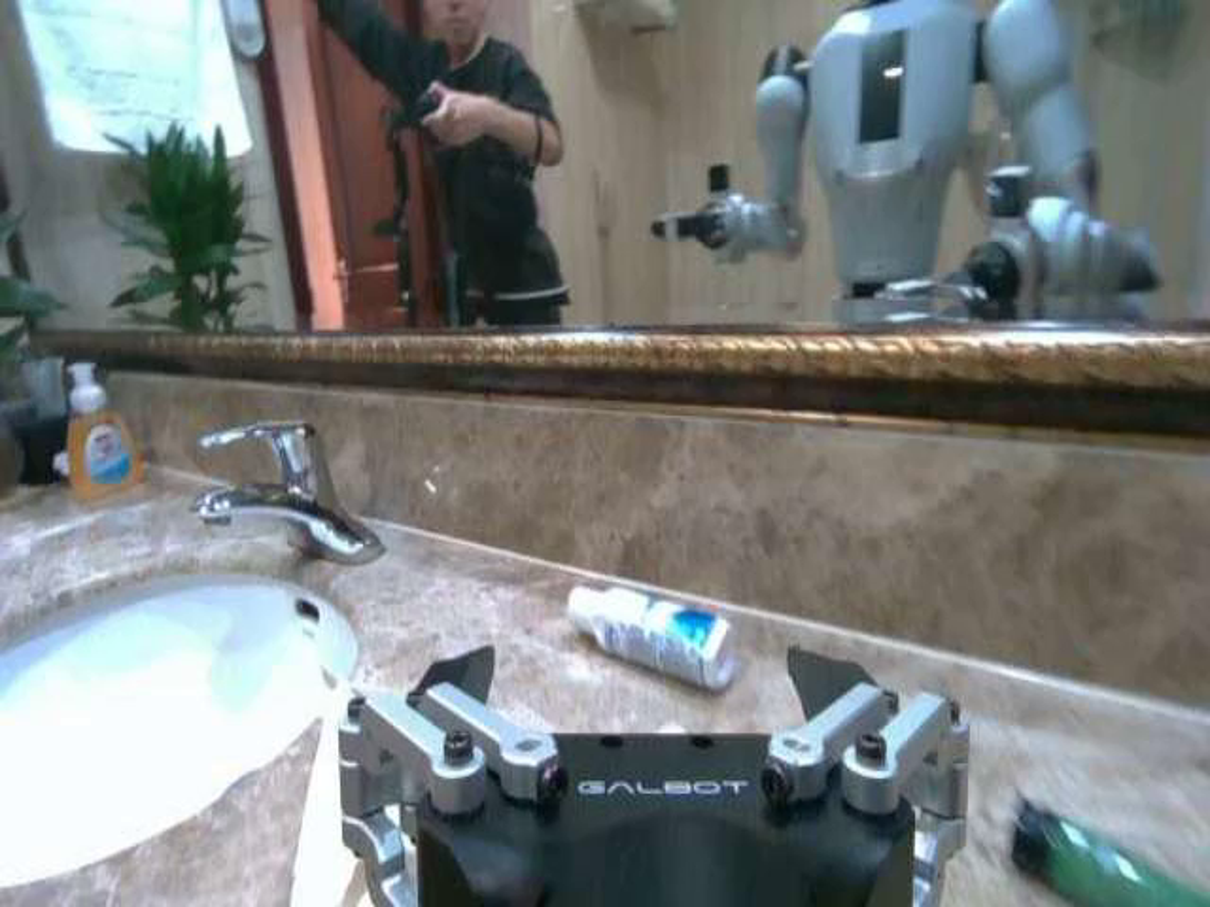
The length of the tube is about 5.5 inches.
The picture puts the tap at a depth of 26.0 inches.
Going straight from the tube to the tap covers 17.5 inches.
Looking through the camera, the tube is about 17.7 inches away.
